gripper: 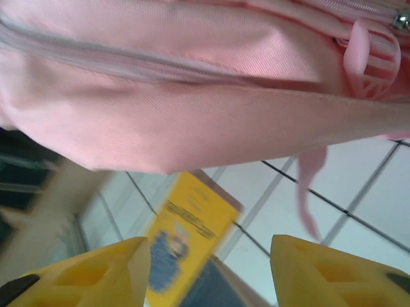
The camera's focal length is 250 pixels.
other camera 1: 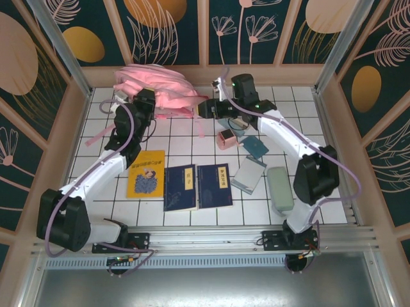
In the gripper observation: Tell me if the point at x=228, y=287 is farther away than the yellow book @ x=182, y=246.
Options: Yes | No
No
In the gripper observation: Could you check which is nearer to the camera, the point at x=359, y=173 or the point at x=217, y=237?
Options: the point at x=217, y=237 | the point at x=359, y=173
the point at x=359, y=173
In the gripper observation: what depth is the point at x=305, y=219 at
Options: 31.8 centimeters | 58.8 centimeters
31.8 centimeters
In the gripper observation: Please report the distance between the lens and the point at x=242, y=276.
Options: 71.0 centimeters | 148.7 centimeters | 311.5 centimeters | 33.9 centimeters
33.9 centimeters
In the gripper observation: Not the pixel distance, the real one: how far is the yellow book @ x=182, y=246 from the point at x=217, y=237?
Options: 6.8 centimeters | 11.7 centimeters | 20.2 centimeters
6.8 centimeters
